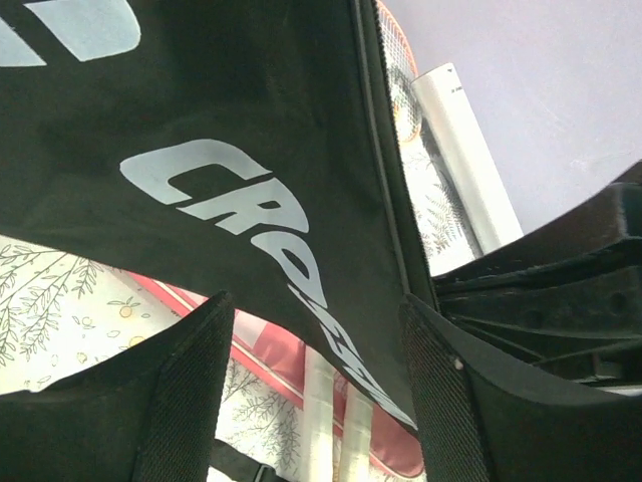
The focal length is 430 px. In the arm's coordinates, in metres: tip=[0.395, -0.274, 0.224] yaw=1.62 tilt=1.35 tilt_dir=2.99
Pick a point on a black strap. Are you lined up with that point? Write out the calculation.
Black strap: pixel (232, 462)
Going straight down, the gripper lands at: (113, 363)
Error right in the picture ~ 0.100 m
Error up in the picture ~ -0.065 m
Picture right, in the arm's axes = (cos(yaw), sin(yaw)) = (cos(1.62), sin(1.62)) = (-0.049, 0.999)
Picture up, in the arm's axes = (-sin(yaw), cos(yaw)) = (-0.999, -0.049)
Move = error right * picture right + error up * picture up = 0.100 * (-0.049, 0.999) + (-0.065) * (-0.999, -0.049) = (0.060, 0.103) m
Goal = tip + move = (0.395, -0.274) + (0.060, 0.103) = (0.455, -0.171) m
Distance to move = sqrt(0.060**2 + 0.103**2) = 0.119 m
Lined up (within 0.02 m)? 0.119 >= 0.02, so no
